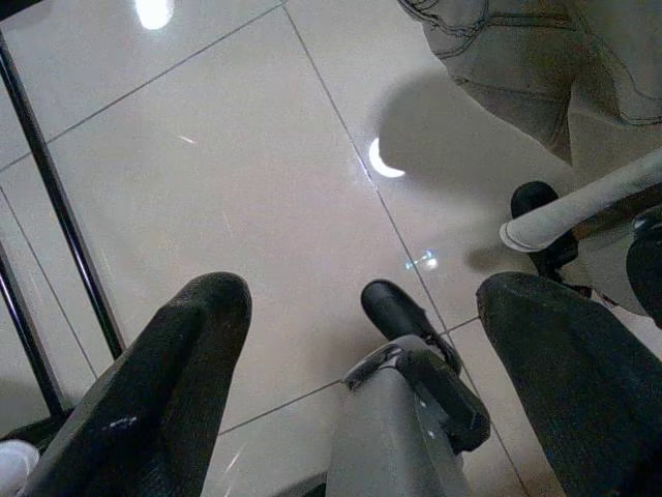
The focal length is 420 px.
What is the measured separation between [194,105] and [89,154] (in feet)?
0.654

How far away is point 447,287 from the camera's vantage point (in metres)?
0.642

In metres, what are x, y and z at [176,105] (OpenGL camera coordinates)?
(-0.253, 0.234, -0.674)

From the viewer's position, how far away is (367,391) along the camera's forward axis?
0.290 metres

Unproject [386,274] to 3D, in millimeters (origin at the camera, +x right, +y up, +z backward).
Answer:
(84, -40, -655)

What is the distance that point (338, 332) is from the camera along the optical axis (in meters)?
0.670

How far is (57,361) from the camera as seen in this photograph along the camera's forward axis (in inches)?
28.48

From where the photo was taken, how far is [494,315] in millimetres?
99

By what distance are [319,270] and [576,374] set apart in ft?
1.977

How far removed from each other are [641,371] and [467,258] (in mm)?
598

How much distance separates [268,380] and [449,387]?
0.455 m

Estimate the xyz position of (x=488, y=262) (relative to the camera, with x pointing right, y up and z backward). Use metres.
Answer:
(0.237, -0.019, -0.632)

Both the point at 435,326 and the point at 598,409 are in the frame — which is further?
the point at 435,326

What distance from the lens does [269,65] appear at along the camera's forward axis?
2.143 feet

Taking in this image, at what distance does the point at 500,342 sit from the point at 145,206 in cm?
69.3

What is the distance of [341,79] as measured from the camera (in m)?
0.642

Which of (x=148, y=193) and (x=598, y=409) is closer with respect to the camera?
(x=598, y=409)

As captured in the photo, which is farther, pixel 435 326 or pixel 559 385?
pixel 435 326

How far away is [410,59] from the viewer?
627mm

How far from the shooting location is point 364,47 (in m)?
0.633

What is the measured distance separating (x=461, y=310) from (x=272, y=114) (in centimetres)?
42.5
